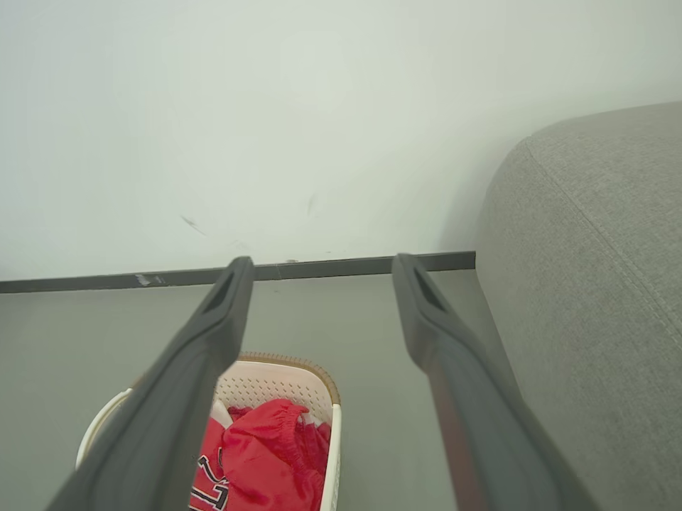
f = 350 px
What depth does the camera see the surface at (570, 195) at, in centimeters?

32.8 cm.

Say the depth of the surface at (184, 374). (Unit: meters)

Approximately 0.068 m.

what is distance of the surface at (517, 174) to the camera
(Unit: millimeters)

About 411 mm.

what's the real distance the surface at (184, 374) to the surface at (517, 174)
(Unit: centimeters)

I get 42.9 cm.

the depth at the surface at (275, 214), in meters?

0.664 m, roughly.

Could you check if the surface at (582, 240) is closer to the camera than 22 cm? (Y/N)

N.

